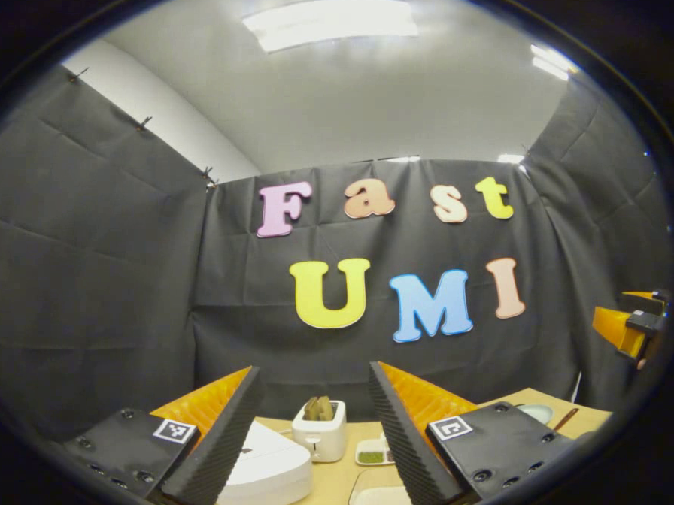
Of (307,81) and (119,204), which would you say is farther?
(307,81)

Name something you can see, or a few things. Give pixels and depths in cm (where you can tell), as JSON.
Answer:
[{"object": "rice cooker", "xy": [265, 470]}, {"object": "table", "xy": [329, 492]}, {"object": "white toaster", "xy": [320, 432], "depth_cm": 44.3}]

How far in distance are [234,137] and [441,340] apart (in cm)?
317.5

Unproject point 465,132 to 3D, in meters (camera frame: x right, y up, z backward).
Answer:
(1.545, 1.609, -2.212)

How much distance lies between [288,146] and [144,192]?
7.646 feet

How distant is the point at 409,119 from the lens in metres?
2.211

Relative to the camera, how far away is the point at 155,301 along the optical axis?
0.798 metres

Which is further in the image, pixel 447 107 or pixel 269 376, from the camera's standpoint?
pixel 447 107

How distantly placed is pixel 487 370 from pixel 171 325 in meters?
1.375

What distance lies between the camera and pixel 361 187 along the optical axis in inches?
45.73

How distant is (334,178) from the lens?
4.017 ft

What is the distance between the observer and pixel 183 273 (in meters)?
1.019

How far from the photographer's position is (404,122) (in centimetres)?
226.6

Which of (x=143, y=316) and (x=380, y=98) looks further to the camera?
(x=380, y=98)

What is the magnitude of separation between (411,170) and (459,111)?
1.782 metres

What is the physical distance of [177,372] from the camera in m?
0.782

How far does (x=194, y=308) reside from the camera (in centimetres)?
101.1

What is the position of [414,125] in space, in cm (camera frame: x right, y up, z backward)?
(91.2, 164.4, -230.0)
